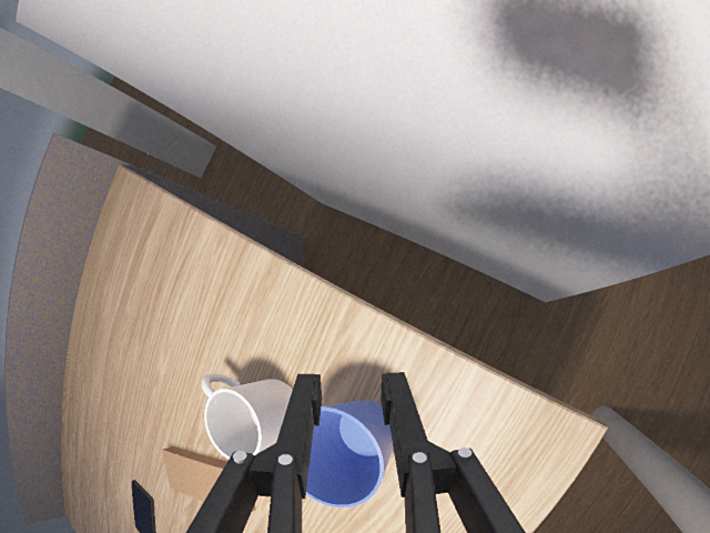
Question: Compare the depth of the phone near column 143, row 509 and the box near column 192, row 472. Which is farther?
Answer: phone

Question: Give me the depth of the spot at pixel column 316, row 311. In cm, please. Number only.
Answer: 35.5

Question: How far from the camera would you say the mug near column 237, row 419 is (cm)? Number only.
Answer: 34.2

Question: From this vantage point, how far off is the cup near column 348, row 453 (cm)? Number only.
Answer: 30.5

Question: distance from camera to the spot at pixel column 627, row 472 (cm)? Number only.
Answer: 77.5

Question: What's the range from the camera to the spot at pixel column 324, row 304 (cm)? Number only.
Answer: 35.2

